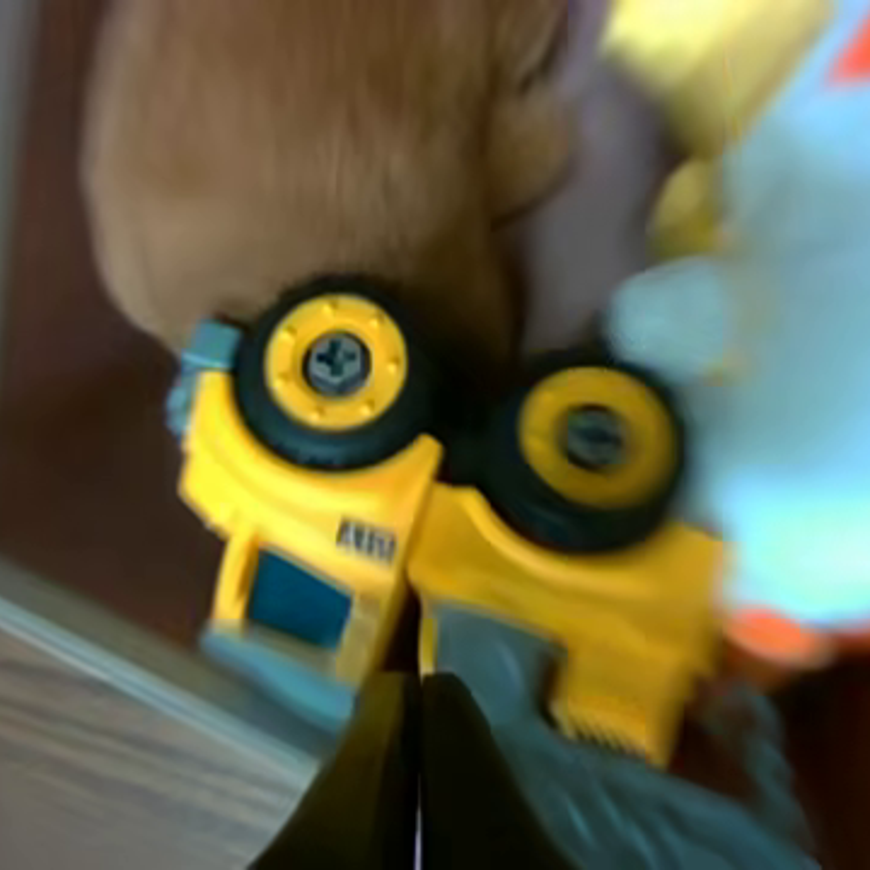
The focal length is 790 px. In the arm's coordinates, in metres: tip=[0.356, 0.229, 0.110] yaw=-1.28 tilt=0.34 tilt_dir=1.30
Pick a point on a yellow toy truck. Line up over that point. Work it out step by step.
Yellow toy truck: pixel (528, 540)
Where the gripper would land: (459, 612)
Offset right in the image ≈ 0.009 m
Offset up in the image ≈ 0.011 m
Image right, in the arm's axes = (cos(yaw), sin(yaw)) = (cos(-1.28), sin(-1.28)) = (0.287, -0.958)
Image up, in the arm's axes = (-sin(yaw), cos(yaw)) = (0.958, 0.287)
Move = offset right × image right + offset up × image up = 0.009 × (0.287, -0.958) + 0.011 × (0.958, 0.287) = (0.013, -0.005) m
Goal = tip + move = (0.356, 0.229) + (0.013, -0.005) = (0.369, 0.224) m
Distance to move = √(0.013² + (-0.005)²) = 0.014 m
Lined up to begin with (within 0.02 m)? 0.014 < 0.02, so yes
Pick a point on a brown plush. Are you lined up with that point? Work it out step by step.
Brown plush: pixel (325, 134)
Where the gripper would land: (459, 612)
Offset right in the image ≈ -0.029 m
Offset up in the image ≈ 0.073 m
Image right, in the arm's axes = (cos(yaw), sin(yaw)) = (cos(-1.28), sin(-1.28)) = (0.287, -0.958)
Image up, in the arm's axes = (-sin(yaw), cos(yaw)) = (0.958, 0.287)
Move = offset right × image right + offset up × image up = -0.029 × (0.287, -0.958) + 0.073 × (0.958, 0.287) = (0.062, 0.049) m
Goal = tip + move = (0.356, 0.229) + (0.062, 0.049) = (0.418, 0.278) m
Distance to move = √(0.062² + 0.049²) = 0.079 m
Lined up (within 0.02 m)? 0.079 ≥ 0.02, so no
